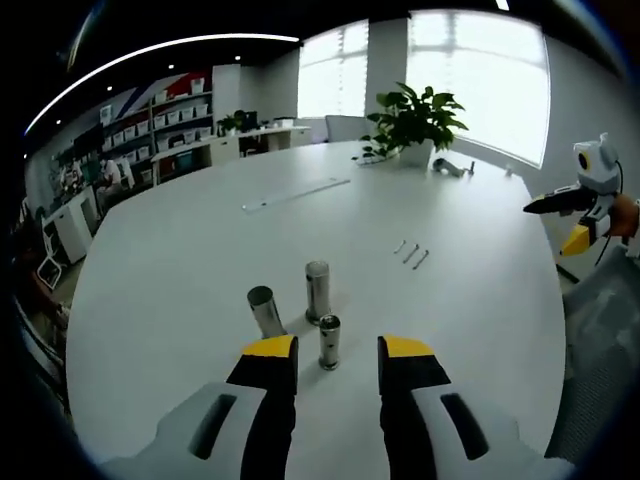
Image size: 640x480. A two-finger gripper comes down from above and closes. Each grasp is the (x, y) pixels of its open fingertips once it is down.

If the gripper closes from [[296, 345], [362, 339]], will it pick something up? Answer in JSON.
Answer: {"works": true}

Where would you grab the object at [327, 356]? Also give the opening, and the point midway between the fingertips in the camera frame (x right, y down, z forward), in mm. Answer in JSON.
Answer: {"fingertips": [[306, 344], [353, 345]], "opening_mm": 35, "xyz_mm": [-3, 75, 145]}

